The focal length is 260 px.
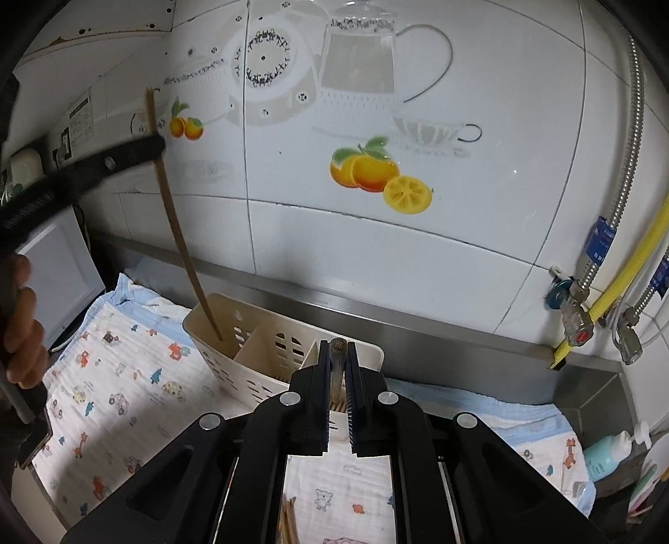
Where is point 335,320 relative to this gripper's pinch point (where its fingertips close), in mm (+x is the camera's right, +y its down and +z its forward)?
(1, 8, 187)

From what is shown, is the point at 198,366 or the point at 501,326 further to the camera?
the point at 198,366

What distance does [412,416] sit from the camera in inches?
2.57

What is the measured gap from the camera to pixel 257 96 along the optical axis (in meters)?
0.20

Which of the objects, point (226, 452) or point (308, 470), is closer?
point (226, 452)

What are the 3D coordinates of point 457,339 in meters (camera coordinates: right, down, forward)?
(0.151, 0.067, 0.284)

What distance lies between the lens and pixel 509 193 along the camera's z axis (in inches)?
7.37

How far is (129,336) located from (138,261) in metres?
0.15

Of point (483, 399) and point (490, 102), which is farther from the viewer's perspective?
point (483, 399)

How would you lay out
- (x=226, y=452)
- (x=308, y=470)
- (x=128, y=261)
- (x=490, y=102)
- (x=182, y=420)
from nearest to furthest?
(x=226, y=452) < (x=490, y=102) < (x=308, y=470) < (x=182, y=420) < (x=128, y=261)

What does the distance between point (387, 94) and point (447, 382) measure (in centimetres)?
36.2

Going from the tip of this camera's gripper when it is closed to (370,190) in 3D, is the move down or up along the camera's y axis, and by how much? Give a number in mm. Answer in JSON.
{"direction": "up", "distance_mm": 127}

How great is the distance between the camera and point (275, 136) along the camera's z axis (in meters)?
0.22

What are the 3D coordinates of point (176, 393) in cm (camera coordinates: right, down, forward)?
(-23.1, 15.9, 30.3)

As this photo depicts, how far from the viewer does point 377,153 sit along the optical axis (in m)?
0.21

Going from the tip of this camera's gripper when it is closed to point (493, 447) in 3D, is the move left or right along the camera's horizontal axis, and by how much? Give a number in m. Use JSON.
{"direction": "right", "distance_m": 0.041}

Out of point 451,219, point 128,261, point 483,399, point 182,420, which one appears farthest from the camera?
point 128,261

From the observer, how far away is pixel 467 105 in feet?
0.51

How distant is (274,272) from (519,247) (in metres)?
0.30

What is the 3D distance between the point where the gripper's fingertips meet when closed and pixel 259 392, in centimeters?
14.7

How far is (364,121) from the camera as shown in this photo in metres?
0.19

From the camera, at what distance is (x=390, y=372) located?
1.139 ft

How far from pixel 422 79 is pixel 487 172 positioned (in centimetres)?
10.0

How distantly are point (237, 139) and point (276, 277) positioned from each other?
7.29 inches

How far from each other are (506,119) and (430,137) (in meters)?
0.08

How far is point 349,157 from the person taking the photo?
0.22 meters

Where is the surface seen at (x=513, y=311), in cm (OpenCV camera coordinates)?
(21.9, 3.3, 25.8)
